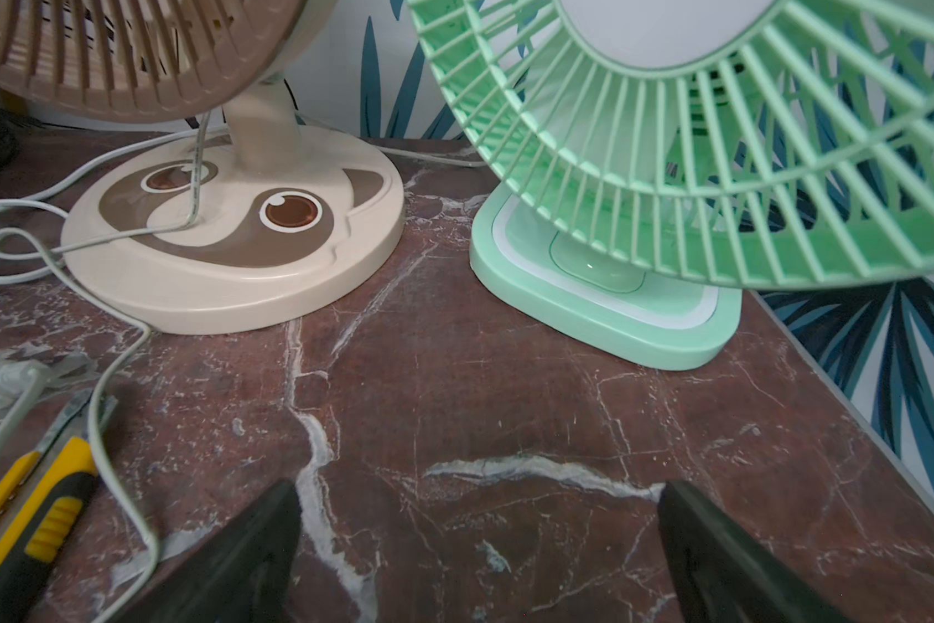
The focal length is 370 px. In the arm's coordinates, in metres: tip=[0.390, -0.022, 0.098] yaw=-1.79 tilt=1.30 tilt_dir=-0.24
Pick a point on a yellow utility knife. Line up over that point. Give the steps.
Yellow utility knife: pixel (58, 504)
Spot straight below the gripper: (464, 584)
Offset right in the picture ≈ -0.159 m
Offset up in the picture ≈ 0.017 m
Picture right, in the arm's axes = (cos(yaw), sin(yaw)) = (cos(-1.79), sin(-1.79)) = (-0.217, -0.976)
Picture up, in the arm's axes = (-sin(yaw), cos(yaw)) = (0.976, -0.217)
Move = offset right * picture right + offset up * picture up = -0.159 * (-0.217, -0.976) + 0.017 * (0.976, -0.217) = (0.051, 0.151) m
Goal = tip + move = (0.390, -0.022) + (0.051, 0.151) = (0.441, 0.129) m
Distance to move = sqrt(0.051^2 + 0.151^2) = 0.159 m
Lined up before moving (within 0.02 m)? 0.159 >= 0.02, so no
